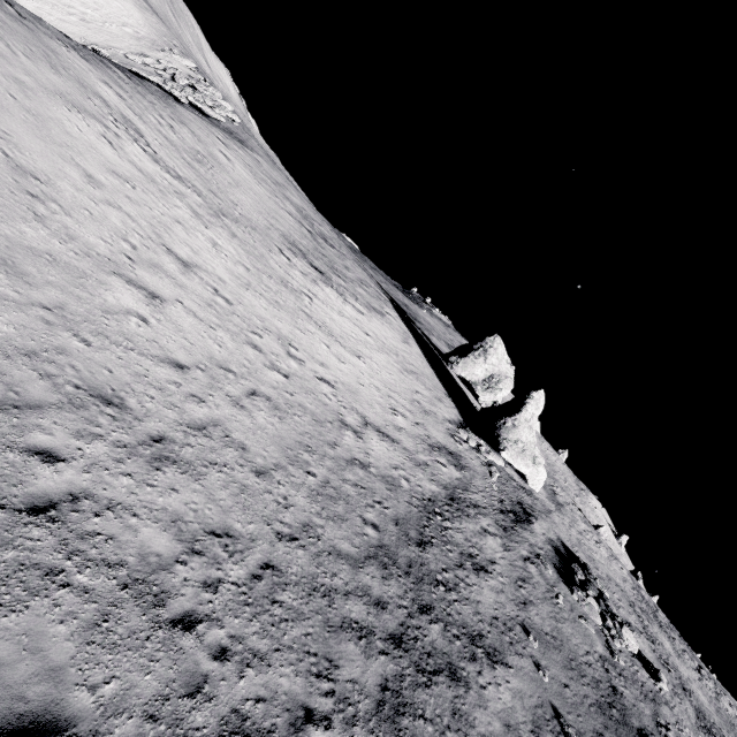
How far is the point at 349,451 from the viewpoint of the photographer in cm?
1541

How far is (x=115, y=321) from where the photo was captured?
10.4 metres

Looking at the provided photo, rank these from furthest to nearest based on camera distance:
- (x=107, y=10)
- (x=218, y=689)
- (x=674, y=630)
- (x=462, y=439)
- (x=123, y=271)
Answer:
(x=107, y=10) > (x=674, y=630) > (x=462, y=439) > (x=123, y=271) > (x=218, y=689)

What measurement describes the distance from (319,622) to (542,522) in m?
20.9

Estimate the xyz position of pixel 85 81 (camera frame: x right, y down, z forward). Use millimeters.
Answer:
(-12383, -12585, 16141)

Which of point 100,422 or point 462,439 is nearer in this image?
point 100,422

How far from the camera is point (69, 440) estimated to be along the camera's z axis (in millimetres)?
7504

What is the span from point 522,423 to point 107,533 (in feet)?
87.7

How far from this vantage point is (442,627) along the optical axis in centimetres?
1205

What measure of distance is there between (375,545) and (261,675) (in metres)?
5.76

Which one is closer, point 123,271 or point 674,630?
point 123,271

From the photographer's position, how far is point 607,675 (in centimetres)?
1644

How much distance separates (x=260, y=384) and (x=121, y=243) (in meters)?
6.58

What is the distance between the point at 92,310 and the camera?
995 centimetres

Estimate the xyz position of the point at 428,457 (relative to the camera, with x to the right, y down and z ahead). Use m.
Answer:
(3.31, 4.89, 20.19)

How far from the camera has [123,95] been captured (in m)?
18.5

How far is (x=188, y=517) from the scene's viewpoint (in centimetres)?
841

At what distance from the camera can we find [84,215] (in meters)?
11.7

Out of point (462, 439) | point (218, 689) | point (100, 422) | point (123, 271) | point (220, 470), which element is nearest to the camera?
point (218, 689)

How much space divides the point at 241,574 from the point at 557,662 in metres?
14.2

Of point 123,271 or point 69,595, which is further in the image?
point 123,271

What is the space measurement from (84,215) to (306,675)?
47.0 ft

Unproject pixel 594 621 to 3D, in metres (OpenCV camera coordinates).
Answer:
(11.83, 13.22, 19.27)
